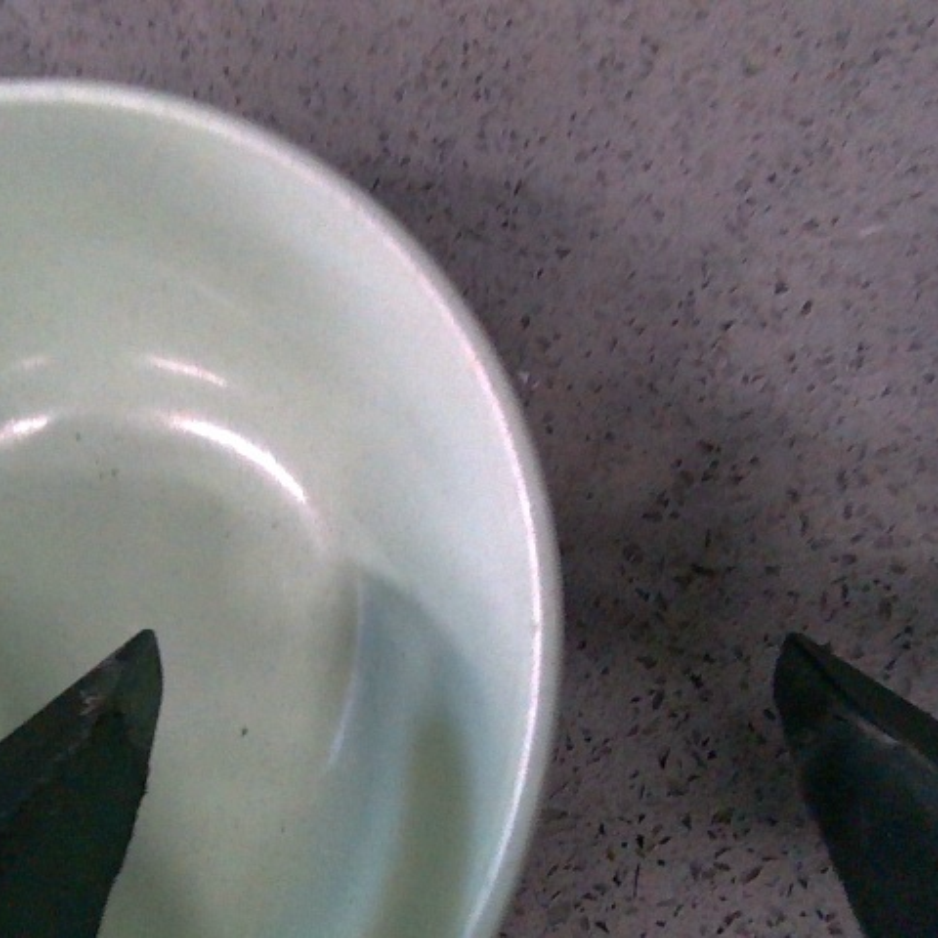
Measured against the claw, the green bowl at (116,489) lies left.
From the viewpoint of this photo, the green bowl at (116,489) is 135 mm away.
